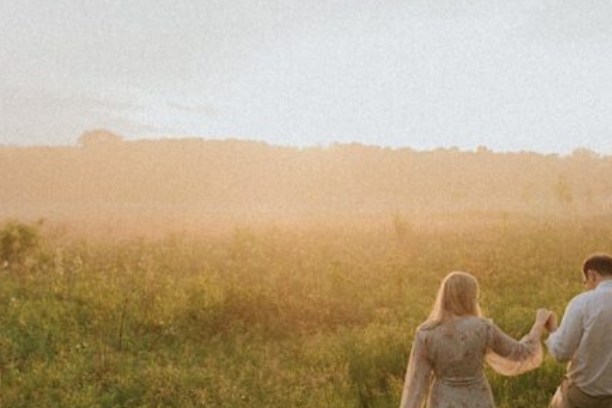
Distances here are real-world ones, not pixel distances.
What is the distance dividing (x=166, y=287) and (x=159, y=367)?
5140 mm

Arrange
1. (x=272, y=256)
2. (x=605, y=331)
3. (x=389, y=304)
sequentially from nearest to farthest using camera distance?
(x=605, y=331) < (x=389, y=304) < (x=272, y=256)

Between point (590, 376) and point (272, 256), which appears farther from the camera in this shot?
point (272, 256)

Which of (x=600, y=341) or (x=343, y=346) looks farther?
(x=343, y=346)

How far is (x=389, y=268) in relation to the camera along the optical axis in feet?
63.7

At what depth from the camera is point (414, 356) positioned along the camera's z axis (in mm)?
5813

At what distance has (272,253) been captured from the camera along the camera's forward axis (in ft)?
74.3

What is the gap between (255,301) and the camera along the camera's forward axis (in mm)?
15433

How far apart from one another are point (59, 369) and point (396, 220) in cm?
1755

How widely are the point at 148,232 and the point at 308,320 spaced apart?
22623mm

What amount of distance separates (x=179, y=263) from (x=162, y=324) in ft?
21.6

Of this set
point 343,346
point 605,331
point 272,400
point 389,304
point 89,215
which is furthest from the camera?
point 89,215

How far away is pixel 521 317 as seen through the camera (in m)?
13.0

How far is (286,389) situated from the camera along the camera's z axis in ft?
31.2

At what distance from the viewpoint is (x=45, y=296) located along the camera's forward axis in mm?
16730

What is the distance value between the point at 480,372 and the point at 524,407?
3212 millimetres

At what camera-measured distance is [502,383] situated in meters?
9.03

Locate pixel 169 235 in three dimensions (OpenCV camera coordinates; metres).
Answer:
(-5.11, 1.22, 29.39)

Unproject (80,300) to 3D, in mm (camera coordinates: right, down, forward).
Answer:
(-4557, 1997, 16137)

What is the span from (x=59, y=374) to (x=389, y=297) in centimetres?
699

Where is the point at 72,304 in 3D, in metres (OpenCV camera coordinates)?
(-4.61, 2.03, 15.77)

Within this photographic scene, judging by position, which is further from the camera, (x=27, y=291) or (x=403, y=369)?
(x=27, y=291)

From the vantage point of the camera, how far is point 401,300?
50.8 ft
